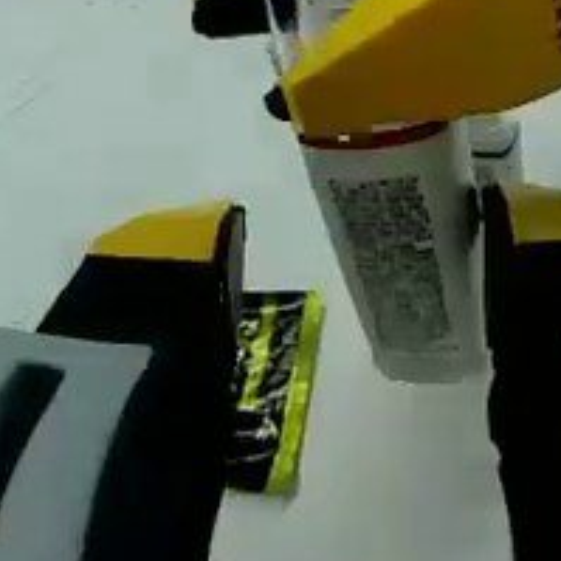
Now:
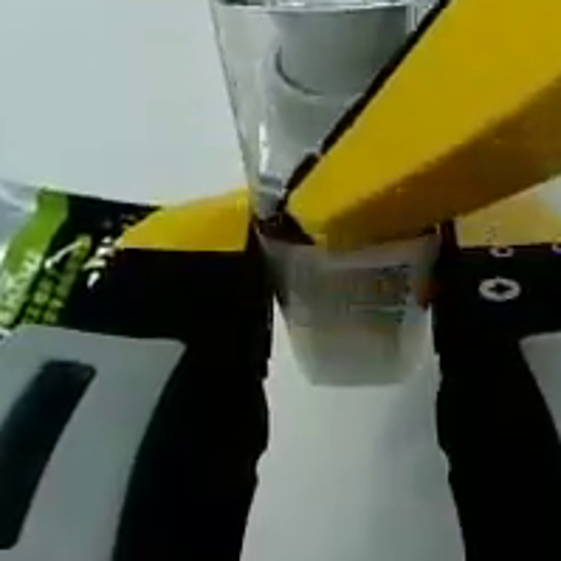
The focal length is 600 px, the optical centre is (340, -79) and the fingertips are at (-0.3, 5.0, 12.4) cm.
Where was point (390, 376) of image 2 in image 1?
[452, 373]
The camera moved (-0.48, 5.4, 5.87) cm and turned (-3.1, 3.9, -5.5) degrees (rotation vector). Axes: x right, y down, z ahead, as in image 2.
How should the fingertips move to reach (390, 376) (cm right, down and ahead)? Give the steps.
Match in image 1: (452, 373)
Lens distortion: too large to triangulate
Depth by eye ≈ 10.4 cm
Right of the camera ≈ 1.1 cm
Down from the camera ≈ 10.0 cm
From the fingertips = (right, down, depth) − fingertips = (1.1, 10.0, 10.4) − (-0.3, 5.0, 12.4) = (1.4, 5.0, -2.0) cm
If I closed now, would that point be between the fingertips? no
